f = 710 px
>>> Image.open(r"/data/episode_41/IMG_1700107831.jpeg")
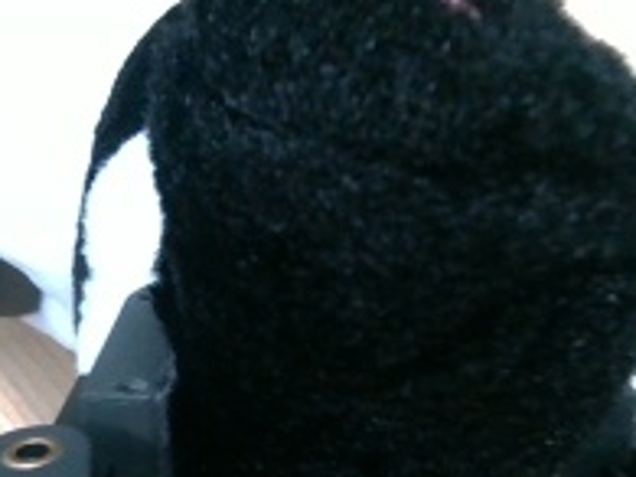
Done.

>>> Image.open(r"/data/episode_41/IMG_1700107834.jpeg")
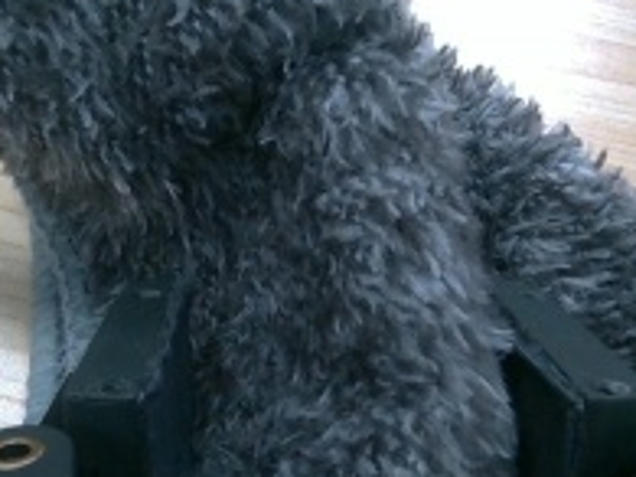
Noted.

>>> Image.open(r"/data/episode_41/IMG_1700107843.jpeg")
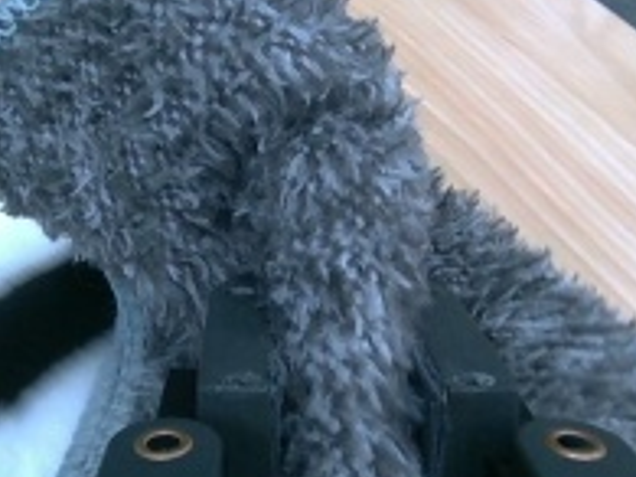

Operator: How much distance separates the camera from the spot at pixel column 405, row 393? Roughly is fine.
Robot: 8cm.
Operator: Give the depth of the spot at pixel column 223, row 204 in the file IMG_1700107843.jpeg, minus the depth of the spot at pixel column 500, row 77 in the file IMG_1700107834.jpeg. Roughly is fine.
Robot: -7cm.
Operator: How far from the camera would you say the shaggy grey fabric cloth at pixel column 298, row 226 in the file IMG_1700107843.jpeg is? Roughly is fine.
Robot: 9cm.
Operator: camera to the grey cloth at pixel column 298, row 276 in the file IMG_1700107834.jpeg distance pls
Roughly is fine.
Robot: 9cm.
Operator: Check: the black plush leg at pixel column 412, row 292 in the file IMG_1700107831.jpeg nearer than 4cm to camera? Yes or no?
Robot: No.
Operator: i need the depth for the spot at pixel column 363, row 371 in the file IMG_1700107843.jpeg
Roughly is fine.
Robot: 8cm.
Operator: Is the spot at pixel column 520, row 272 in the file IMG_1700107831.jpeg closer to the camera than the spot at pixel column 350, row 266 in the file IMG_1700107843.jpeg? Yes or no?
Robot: Yes.
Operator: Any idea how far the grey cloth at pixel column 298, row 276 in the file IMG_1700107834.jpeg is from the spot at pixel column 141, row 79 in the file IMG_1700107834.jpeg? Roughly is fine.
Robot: 3cm.
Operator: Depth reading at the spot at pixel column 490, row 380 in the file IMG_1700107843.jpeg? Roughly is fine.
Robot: 8cm.
